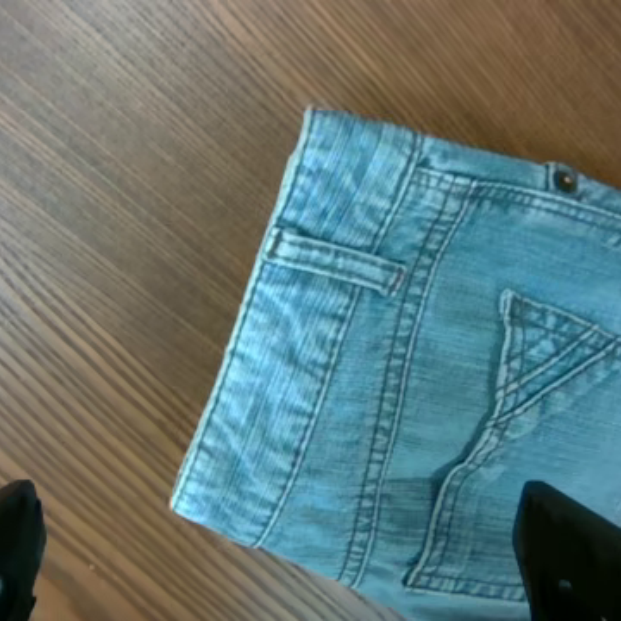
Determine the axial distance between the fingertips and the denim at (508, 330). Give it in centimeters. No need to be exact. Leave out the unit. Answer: 14
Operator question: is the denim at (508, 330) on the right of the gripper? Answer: yes
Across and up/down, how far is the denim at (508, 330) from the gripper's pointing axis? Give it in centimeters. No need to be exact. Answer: 10 to the right, then 4 down
